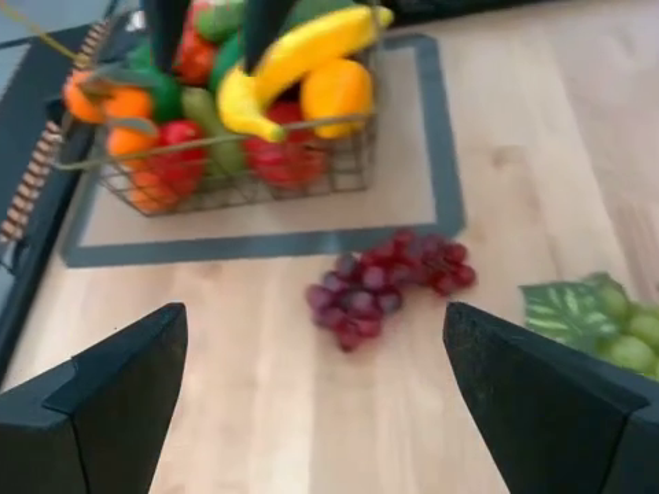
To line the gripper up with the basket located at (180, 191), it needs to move 10.0 centimetres to the left.
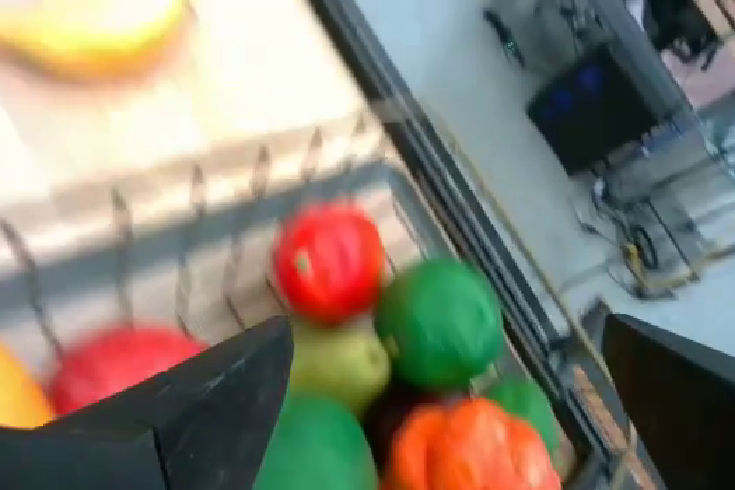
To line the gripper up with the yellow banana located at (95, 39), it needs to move 18.8 centimetres to the left.
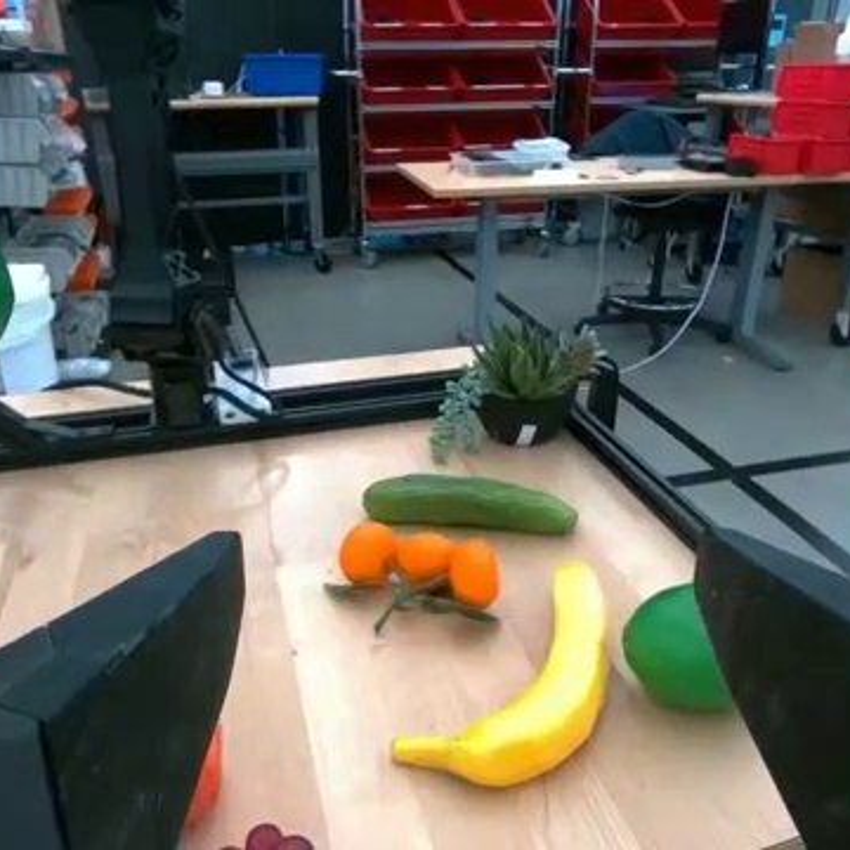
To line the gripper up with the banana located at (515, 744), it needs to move 4.9 centimetres to the right.
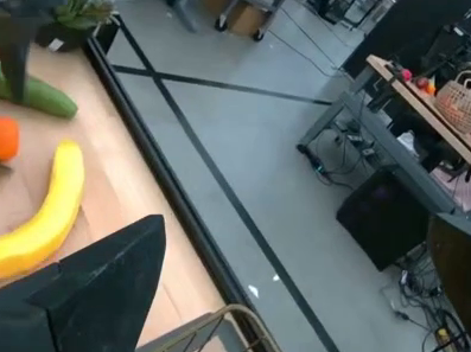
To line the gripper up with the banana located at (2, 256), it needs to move 22.1 centimetres to the left.
